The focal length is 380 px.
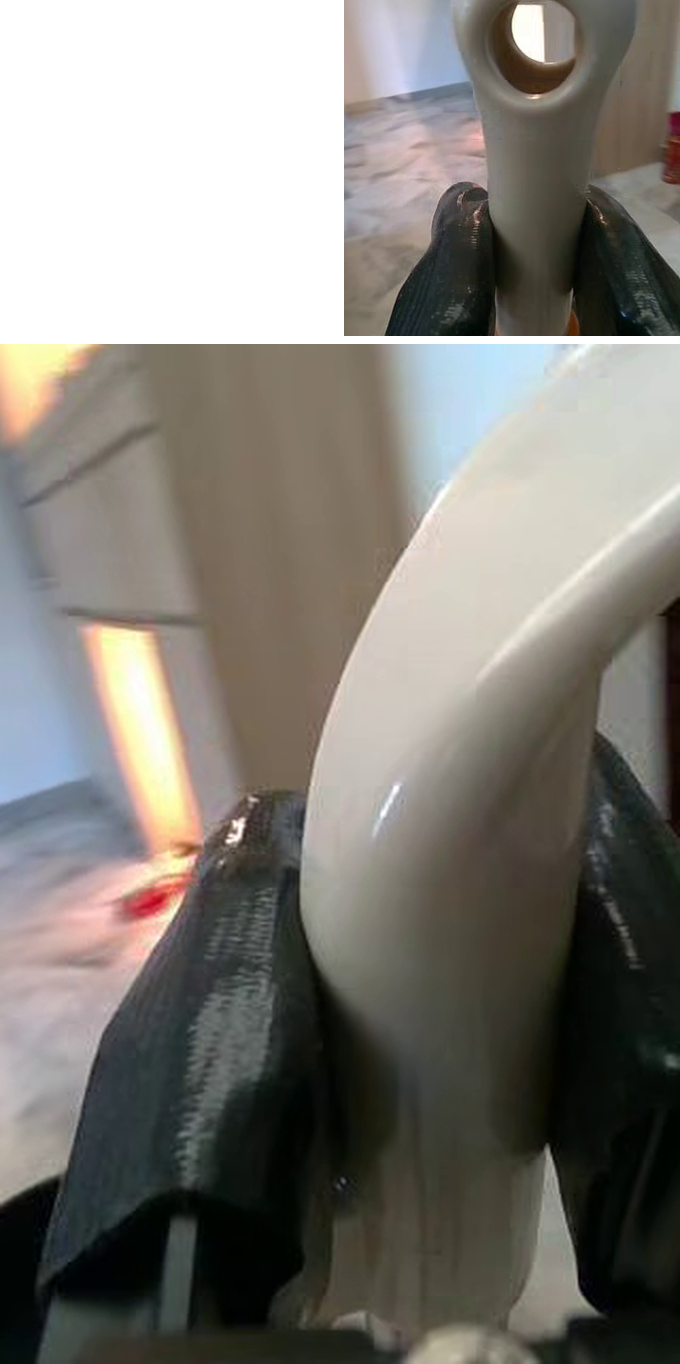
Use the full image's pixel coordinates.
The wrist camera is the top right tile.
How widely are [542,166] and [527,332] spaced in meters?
0.051

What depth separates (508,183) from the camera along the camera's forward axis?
0.071 m

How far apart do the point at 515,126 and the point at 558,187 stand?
0.57 inches

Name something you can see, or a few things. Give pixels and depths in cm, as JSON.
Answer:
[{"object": "broom handle", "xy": [536, 184], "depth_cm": 6.9}]

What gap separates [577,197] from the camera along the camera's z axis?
74mm

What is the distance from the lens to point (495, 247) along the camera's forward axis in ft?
0.267

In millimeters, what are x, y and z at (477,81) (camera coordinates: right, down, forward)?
(-6, -14, 63)

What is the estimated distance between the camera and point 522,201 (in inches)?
2.81

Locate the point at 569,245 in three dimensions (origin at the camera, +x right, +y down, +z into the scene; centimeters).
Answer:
(1.2, 1.7, 8.0)

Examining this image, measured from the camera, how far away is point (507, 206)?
0.074 metres

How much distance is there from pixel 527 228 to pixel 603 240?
0.015 meters

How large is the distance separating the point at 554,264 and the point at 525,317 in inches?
0.78

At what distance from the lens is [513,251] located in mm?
79

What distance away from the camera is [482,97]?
0.064 meters

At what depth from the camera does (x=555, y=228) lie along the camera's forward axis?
0.244 ft
